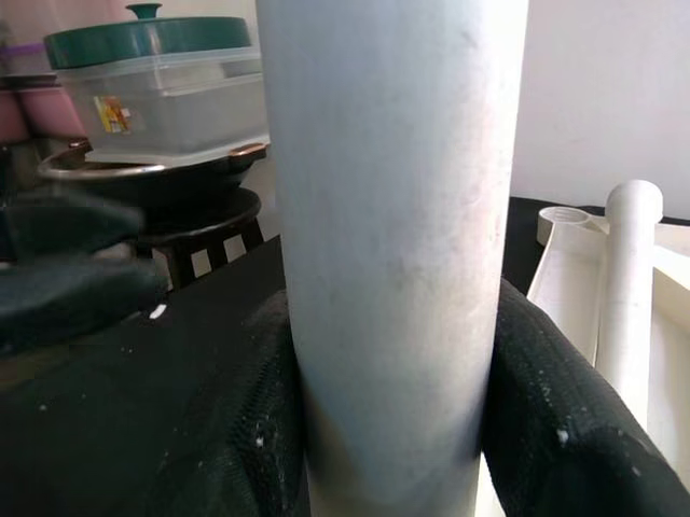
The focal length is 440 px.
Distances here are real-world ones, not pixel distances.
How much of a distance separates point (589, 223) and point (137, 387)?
0.40 meters

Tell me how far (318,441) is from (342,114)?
5.2cm

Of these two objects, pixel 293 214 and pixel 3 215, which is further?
pixel 3 215

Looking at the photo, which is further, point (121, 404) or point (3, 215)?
point (121, 404)

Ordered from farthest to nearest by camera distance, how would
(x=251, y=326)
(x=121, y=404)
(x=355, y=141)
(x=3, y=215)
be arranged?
(x=121, y=404), (x=3, y=215), (x=251, y=326), (x=355, y=141)

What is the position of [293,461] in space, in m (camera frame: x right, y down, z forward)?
(-0.008, 0.033, 0.069)

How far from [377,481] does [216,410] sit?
0.095ft

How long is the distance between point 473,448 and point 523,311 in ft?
0.08

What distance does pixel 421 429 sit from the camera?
0.07 m

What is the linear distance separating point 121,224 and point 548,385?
0.17 meters

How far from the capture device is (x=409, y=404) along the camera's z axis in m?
0.06

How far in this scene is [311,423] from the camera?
7.2cm

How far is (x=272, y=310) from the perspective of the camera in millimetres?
78

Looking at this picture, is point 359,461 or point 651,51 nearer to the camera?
point 359,461

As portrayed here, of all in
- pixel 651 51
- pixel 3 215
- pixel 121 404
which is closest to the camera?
pixel 3 215

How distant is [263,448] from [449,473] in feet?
0.10

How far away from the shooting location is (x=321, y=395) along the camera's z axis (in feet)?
0.22

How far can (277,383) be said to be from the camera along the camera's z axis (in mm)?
64

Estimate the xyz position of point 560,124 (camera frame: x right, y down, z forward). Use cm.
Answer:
(27.0, -16.4, 54.4)

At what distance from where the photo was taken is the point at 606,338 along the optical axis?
0.832 ft

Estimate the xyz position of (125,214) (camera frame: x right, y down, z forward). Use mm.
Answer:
(-94, -17, 187)

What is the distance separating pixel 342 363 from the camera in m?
0.06

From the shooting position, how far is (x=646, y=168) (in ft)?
1.68
